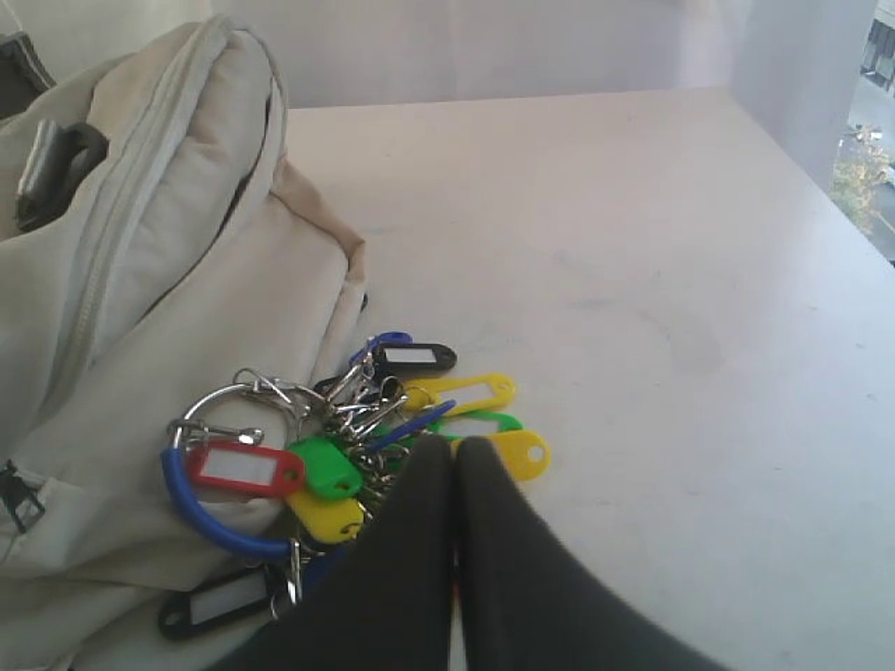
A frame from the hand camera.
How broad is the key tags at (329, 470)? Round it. about 2 cm
